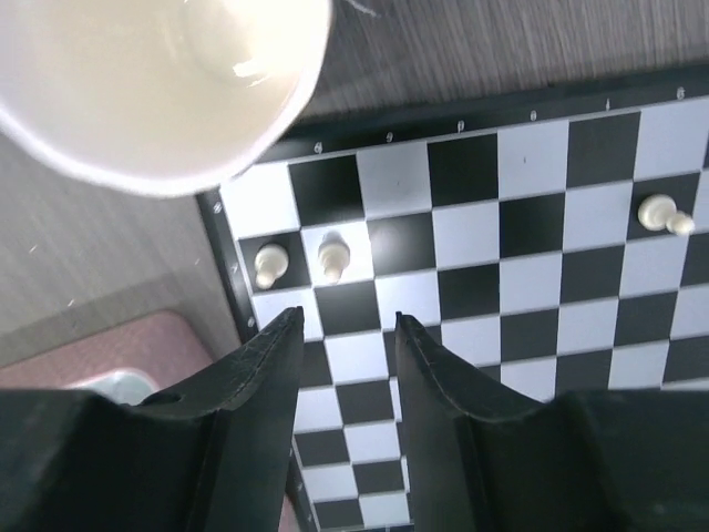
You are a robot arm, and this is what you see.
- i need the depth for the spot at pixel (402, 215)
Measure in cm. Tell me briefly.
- The z-distance from the camera to the spot at pixel (402, 215) is 20.6 cm.
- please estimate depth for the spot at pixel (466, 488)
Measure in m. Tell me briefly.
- The spot at pixel (466, 488) appears at a camera distance of 0.060 m.
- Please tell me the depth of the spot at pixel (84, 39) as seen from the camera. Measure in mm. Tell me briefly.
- The spot at pixel (84, 39) lies at roughly 120 mm from the camera.
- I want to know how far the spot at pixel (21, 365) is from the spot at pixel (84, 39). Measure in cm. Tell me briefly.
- Straight-line distance, the spot at pixel (21, 365) to the spot at pixel (84, 39): 21.3 cm.
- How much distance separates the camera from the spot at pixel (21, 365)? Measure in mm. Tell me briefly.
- In camera coordinates, the spot at pixel (21, 365) has a depth of 250 mm.
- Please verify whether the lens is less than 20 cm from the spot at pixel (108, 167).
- yes
